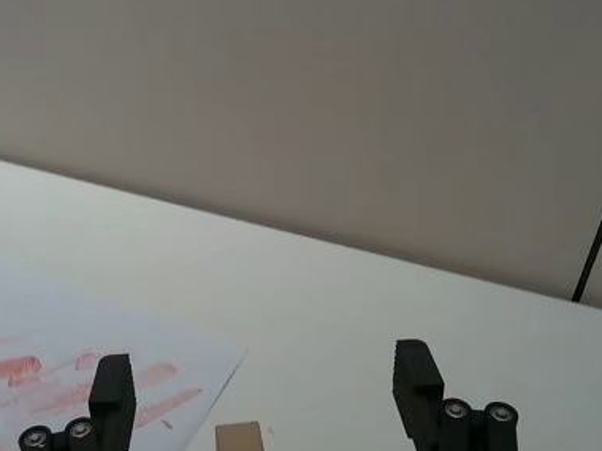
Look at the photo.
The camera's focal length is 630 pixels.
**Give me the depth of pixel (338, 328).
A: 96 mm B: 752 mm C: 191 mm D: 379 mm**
D

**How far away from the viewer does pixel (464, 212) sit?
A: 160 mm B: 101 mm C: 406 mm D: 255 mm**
C

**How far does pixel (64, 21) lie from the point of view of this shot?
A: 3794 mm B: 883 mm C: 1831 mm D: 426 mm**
D

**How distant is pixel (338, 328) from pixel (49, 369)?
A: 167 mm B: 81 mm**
A

